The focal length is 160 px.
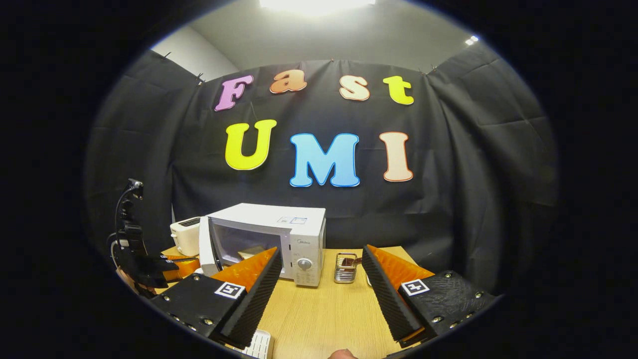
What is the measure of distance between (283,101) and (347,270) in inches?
38.37

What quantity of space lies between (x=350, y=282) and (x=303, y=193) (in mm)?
504

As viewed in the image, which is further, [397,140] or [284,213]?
[397,140]

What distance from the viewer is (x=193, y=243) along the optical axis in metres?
0.492

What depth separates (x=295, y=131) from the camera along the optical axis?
0.791 meters

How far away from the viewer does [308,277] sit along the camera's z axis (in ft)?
1.305

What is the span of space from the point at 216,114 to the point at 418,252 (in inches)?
60.91

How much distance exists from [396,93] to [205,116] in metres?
1.273

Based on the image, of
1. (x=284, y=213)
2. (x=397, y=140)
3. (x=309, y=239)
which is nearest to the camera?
(x=309, y=239)

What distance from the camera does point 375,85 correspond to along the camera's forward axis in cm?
78.5

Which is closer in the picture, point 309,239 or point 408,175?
point 309,239

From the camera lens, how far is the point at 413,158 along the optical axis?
742 mm

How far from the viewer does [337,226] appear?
75.7 cm

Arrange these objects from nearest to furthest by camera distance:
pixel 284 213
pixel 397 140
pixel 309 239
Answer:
pixel 309 239 → pixel 284 213 → pixel 397 140

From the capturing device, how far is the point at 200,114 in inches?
31.94

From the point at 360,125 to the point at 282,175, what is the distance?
0.500 m

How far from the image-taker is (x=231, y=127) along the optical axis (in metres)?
0.795

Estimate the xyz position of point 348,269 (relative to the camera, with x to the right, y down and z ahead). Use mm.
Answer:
(87, 314, 436)

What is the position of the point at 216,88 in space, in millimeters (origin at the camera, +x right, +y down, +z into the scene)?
(-792, -815, 815)

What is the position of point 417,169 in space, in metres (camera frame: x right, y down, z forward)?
(0.515, -0.083, 0.735)

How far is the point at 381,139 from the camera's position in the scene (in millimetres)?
767

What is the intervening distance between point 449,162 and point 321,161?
28.57 inches

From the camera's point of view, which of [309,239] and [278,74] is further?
[278,74]
